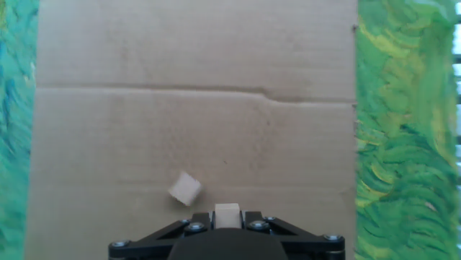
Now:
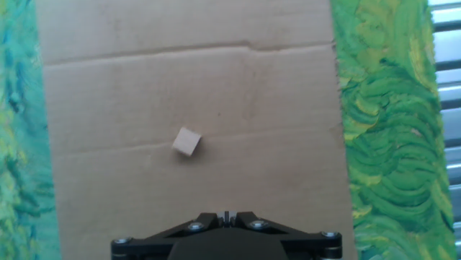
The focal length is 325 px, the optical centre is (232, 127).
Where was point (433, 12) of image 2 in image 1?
[458, 83]
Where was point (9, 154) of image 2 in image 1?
out of view
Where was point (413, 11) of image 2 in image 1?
[439, 81]
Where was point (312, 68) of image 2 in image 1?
[330, 125]
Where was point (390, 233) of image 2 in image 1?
out of view
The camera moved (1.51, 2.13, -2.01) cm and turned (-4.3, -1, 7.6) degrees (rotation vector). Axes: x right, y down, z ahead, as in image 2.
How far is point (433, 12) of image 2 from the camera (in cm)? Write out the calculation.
Same point in image 1: (458, 83)
Lens distortion: small
With the camera's turn undone = (458, 83) rotated by (4.3, 1, -7.6) degrees = (461, 26)
Disparity in x = 461 − 433 = 28 px
Pixels from centre = 461 − 232 = 229 px
Depth = (focal length × move right − pixels from centre × move ahead) ÷ disparity = (325 × 1.51 − 229 × (-2.01)) ÷ 28 = (490.75 − (-460.29)) ÷ 28 = 951.04 ÷ 28 = 34.0 cm
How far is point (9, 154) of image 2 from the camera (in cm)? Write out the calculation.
Same point in image 1: out of view, so can't triangulate
Depth by eye ≈ 31.7 cm
